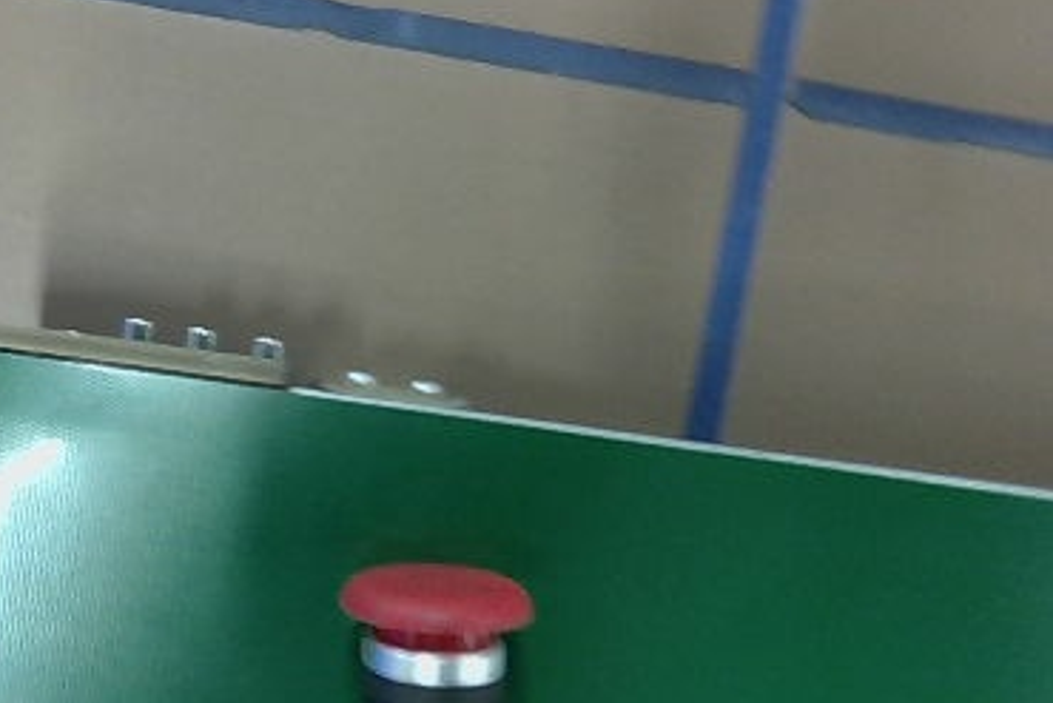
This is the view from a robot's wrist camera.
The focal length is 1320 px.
<question>What is the longest dimension of the red-capped button at (x=428, y=607)?</question>
<answer>4.1 cm</answer>
<question>What width must the gripper clear to close on the red-capped button at (x=428, y=607)?</question>
<answer>1.8 cm</answer>
